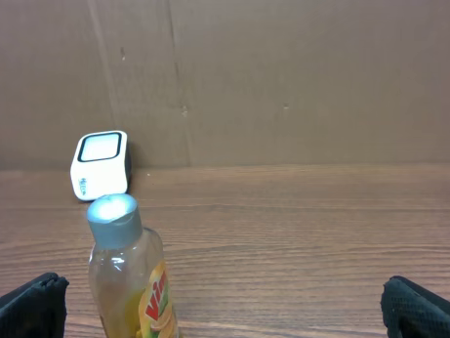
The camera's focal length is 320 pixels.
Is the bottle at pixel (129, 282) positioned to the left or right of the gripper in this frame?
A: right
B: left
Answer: B
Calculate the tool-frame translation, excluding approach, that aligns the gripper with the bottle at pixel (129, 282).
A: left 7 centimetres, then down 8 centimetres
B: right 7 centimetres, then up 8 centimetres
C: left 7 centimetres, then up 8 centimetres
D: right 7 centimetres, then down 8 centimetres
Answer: A
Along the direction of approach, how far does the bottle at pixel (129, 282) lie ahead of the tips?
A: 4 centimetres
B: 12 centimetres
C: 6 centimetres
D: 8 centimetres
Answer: D
